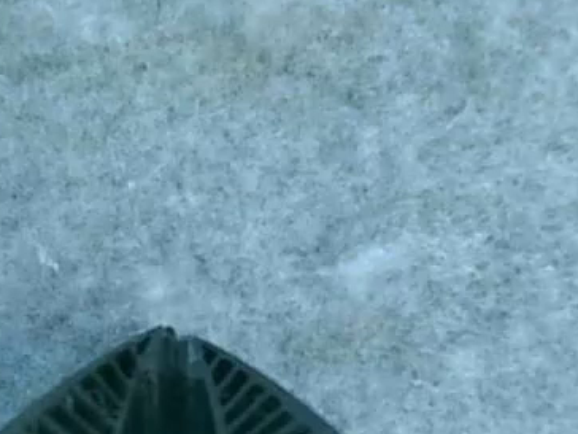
> I want to know how far the spot at pixel [442, 298] is from the spot at pixel [124, 13]. Use inches.
Around 3.7 inches
> If I'm looking through this camera, how far away is the spot at pixel [472, 34]? Use inches.
Around 6.3 inches
> Tell me the distance from the camera to the spot at pixel [423, 113]. Use inches.
Around 6.2 inches
> Tell me how far it is between the spot at pixel [423, 113] and the spot at pixel [354, 361]. Use inches.
Around 2.1 inches
> Based on this photo, what's the distance between the spot at pixel [472, 34] and the spot at pixel [367, 201]? Use inches.
Around 1.7 inches
